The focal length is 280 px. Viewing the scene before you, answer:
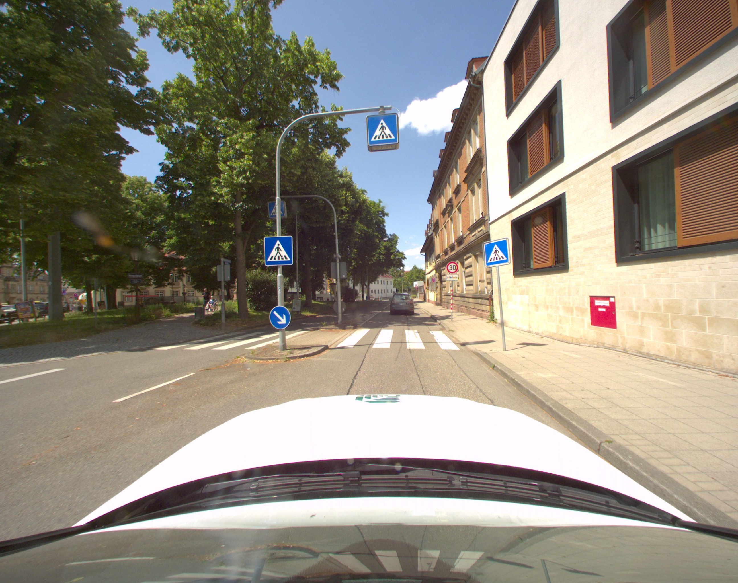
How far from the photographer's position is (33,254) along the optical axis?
16.6m

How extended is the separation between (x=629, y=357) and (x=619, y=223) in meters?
2.78

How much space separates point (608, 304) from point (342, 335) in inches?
304

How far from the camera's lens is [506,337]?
9.09m

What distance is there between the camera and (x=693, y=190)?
4687mm

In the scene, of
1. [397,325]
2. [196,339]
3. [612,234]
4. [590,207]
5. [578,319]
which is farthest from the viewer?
[397,325]

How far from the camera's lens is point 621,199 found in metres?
5.89

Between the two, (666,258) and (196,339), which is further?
(196,339)

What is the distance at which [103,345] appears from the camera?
892 centimetres

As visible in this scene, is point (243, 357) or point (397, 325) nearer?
point (243, 357)

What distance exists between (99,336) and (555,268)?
1581 cm

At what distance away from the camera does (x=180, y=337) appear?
1076 cm

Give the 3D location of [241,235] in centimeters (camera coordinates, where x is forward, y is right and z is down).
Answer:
(1456, -700, -281)

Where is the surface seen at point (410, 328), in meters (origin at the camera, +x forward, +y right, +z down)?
(12.63, 1.68, 1.74)

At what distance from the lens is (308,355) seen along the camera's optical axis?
22.8ft

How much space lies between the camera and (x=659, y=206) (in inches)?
222

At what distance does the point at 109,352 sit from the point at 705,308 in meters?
13.8

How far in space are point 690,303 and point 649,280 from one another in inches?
31.0

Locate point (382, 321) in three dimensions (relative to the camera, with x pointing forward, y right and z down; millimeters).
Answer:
(15784, 456, 1776)

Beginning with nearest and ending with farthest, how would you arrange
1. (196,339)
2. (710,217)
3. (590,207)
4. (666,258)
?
(710,217) < (666,258) < (590,207) < (196,339)

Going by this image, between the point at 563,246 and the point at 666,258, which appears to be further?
the point at 563,246

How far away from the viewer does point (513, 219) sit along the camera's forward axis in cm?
1041

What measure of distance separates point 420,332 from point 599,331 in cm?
582
